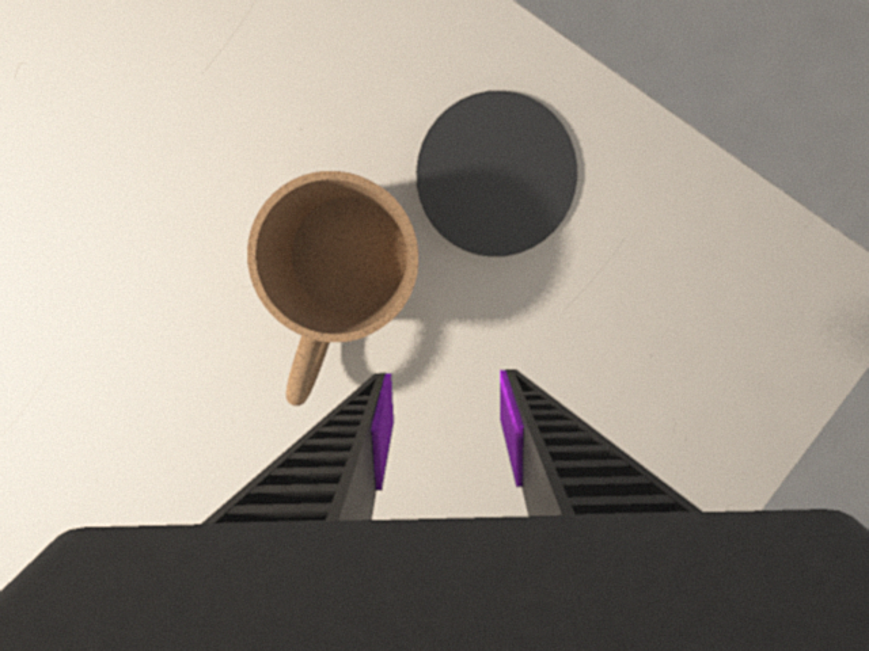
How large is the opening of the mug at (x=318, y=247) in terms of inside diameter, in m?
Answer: 0.067
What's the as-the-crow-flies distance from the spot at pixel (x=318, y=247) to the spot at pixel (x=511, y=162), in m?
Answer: 0.114
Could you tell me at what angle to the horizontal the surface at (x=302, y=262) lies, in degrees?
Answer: 0
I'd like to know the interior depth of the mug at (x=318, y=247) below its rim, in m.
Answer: 0.057
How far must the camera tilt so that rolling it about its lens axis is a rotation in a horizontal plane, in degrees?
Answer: 8
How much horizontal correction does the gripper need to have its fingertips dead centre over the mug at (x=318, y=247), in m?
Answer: 0.057
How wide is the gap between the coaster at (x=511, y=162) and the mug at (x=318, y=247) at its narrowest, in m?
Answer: 0.012
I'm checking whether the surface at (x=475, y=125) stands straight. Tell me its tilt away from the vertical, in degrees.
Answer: 90
